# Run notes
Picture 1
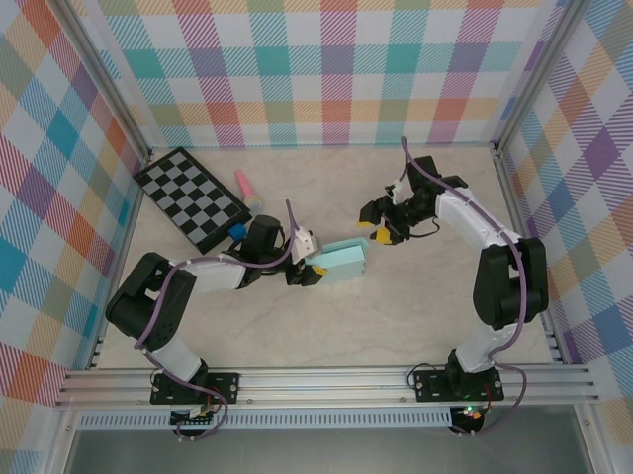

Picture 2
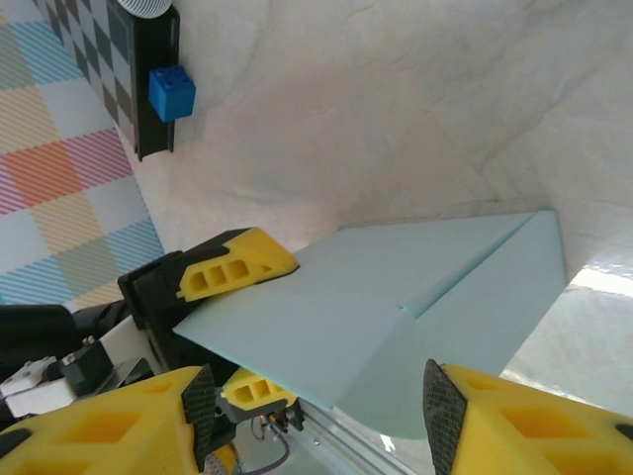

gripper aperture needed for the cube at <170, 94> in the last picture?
4.6 cm, roughly.
